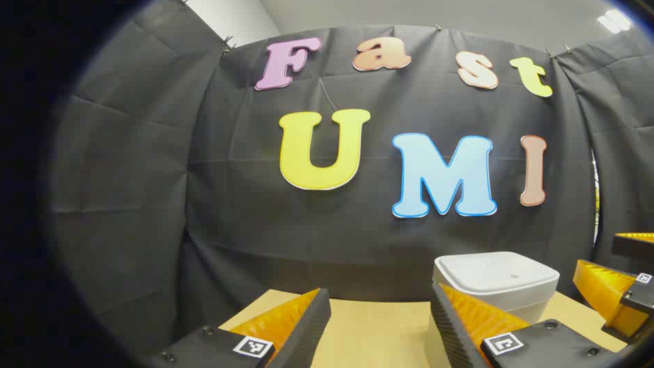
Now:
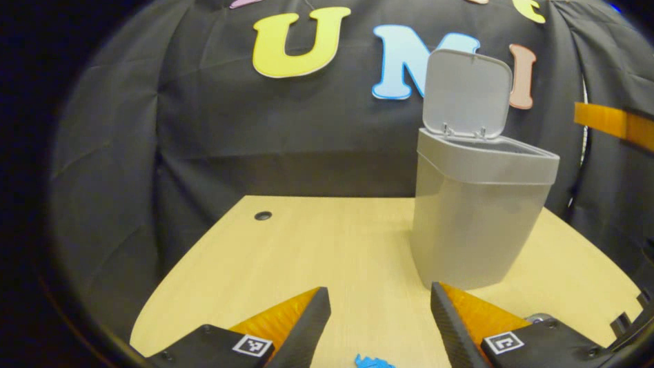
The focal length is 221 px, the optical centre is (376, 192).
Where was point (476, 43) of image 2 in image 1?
[488, 144]
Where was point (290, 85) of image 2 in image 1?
[316, 195]
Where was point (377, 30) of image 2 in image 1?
[395, 140]
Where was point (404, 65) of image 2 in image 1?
[422, 180]
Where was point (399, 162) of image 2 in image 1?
[417, 273]
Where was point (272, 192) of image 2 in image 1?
[296, 290]
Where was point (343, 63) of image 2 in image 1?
[364, 175]
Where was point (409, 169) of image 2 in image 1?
[425, 279]
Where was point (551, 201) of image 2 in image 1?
[563, 282]
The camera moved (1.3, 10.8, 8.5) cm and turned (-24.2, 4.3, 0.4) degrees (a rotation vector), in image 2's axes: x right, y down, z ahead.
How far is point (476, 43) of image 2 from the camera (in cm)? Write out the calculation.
In image 1: (488, 144)
Lens distortion: too large to triangulate
Estimated depth ≈ 57.0 cm
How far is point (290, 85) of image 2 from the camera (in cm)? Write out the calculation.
In image 1: (316, 195)
Lens distortion: too large to triangulate
Estimated depth ≈ 62.1 cm
